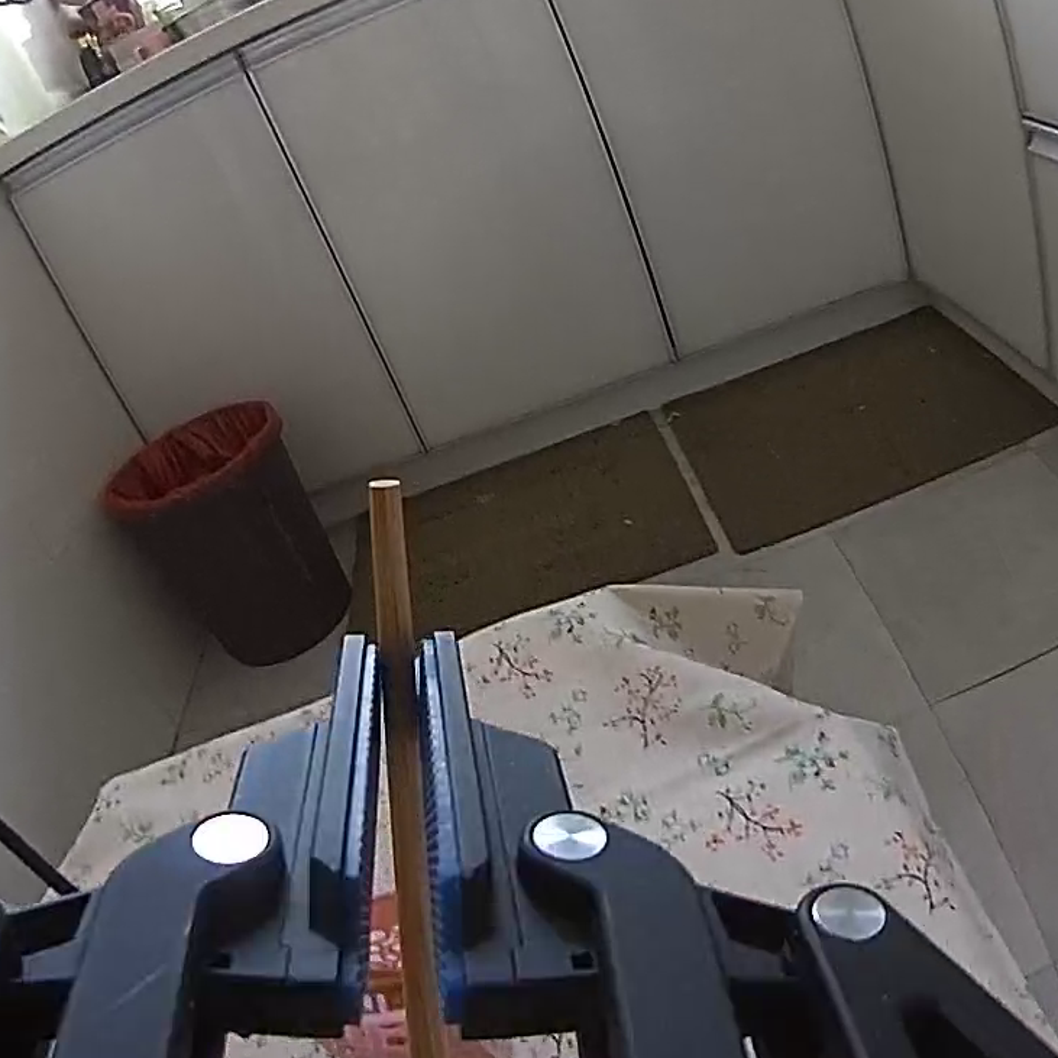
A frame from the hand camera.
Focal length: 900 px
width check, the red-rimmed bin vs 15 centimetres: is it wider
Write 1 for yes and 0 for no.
1
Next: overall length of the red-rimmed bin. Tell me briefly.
It comes to about 36.7 centimetres.
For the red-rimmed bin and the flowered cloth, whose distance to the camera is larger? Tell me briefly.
The more distant is the red-rimmed bin.
